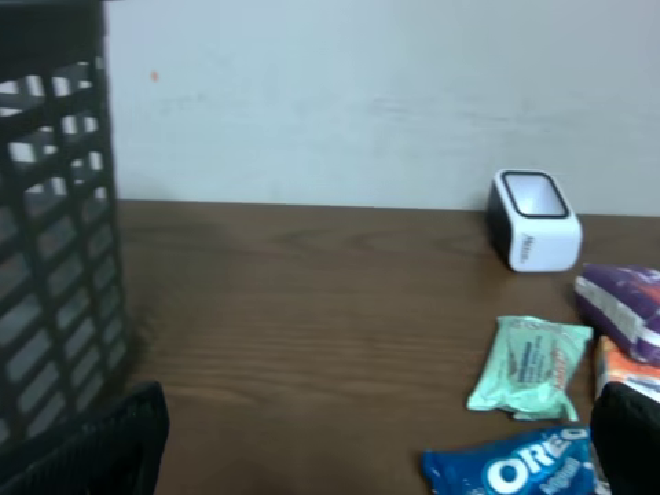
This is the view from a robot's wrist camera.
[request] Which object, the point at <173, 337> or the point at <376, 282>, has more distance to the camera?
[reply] point at <376, 282>
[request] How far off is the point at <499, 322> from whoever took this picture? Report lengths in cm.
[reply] 40.9
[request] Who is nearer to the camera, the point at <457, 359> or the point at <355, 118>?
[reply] point at <457, 359>
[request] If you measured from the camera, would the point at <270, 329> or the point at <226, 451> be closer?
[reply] point at <226, 451>
